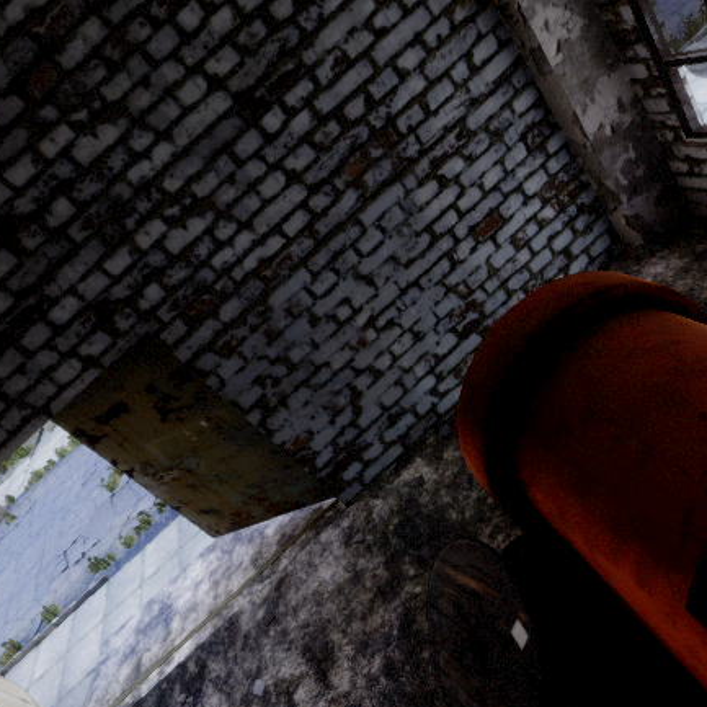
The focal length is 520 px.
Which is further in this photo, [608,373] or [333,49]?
[333,49]

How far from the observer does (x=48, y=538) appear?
15.0 meters

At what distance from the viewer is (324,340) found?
6.70m

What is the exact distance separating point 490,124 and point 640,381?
4.00 meters

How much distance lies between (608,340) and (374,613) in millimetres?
4310

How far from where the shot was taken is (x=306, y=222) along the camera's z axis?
6.03 metres

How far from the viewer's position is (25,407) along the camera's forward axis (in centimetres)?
577

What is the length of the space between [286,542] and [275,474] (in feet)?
3.65

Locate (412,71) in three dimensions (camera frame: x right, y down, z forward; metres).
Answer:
(0.67, -3.25, 5.76)

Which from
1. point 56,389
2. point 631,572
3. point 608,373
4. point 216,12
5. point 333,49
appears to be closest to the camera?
point 631,572

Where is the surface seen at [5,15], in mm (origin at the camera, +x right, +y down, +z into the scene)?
(-3229, -3131, 4333)

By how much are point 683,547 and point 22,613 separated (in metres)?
14.8

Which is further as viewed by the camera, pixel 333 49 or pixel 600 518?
pixel 333 49

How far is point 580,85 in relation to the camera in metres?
6.10

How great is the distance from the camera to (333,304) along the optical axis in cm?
655

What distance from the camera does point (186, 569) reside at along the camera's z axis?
9.93 metres

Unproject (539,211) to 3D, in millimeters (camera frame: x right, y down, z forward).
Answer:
(2471, -1926, 7032)

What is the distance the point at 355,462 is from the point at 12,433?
14.2ft

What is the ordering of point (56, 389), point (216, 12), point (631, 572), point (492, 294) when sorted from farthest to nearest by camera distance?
point (492, 294) > point (56, 389) > point (216, 12) > point (631, 572)

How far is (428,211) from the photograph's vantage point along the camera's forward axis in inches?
256

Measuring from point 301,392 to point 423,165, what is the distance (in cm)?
325

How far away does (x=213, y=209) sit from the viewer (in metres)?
5.62

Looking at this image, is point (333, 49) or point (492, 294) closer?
point (333, 49)
